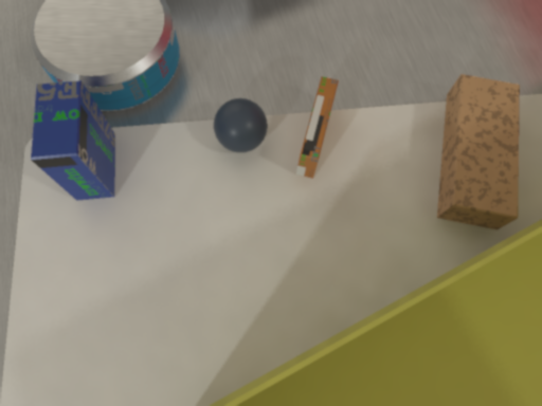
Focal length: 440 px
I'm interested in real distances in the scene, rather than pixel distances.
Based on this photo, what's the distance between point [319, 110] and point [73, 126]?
13.1 cm
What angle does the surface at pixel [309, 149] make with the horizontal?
1 deg
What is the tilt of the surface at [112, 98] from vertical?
0 deg
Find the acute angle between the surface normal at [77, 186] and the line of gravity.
90 deg
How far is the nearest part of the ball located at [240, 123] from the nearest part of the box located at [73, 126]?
6.2 cm
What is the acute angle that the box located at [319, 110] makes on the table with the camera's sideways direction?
75 deg
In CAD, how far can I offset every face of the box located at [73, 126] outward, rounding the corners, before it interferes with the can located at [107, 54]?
1.6 cm
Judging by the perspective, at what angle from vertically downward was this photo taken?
20 deg
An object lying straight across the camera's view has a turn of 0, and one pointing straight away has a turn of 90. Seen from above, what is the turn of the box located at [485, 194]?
78 deg
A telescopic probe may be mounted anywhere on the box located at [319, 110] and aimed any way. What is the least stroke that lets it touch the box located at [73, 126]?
10.9 cm
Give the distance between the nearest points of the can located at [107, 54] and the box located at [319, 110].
9.4 cm
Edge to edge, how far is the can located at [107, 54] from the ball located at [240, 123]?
4.6 cm
